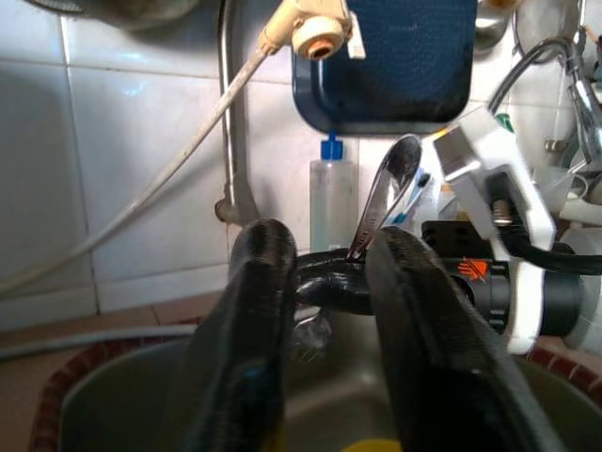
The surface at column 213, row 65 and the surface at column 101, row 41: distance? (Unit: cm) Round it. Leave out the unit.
13
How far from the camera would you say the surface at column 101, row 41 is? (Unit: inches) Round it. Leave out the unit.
16
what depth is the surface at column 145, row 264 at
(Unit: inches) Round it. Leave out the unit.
18
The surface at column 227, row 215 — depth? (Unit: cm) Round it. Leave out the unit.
49
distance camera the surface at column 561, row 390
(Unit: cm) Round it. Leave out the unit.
36
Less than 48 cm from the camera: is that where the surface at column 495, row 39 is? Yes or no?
no
